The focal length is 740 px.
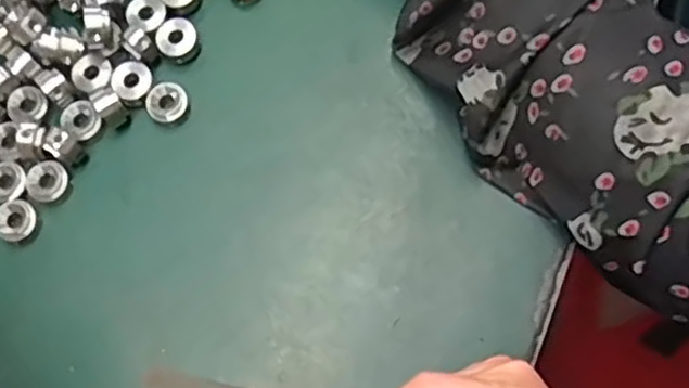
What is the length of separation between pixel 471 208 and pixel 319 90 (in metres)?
0.093

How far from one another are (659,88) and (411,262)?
124 mm

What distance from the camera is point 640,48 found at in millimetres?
284

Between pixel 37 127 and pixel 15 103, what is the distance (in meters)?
0.020

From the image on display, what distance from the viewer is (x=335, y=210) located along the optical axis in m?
0.341

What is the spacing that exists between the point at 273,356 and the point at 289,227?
5.9cm

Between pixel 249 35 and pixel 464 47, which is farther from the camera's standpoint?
pixel 249 35

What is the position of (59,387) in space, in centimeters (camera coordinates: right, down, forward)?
(-12.7, 8.6, 32.3)

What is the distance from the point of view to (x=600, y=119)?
28.4 cm

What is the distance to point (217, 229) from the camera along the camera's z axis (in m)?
0.343

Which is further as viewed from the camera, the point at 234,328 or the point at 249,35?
the point at 249,35

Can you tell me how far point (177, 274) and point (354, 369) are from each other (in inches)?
3.61

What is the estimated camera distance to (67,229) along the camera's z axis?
13.63 inches

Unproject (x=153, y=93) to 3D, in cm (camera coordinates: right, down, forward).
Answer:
(-9.0, -4.7, 35.0)

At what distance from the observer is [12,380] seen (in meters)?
0.324

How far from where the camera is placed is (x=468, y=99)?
31.0 cm

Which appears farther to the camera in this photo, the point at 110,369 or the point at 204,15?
the point at 204,15

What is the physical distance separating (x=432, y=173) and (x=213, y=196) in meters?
0.103

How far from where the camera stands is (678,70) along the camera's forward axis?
0.281 meters

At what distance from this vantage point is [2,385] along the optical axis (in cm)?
32.4

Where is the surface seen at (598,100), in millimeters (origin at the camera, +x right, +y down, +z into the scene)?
(96, -35, 284)
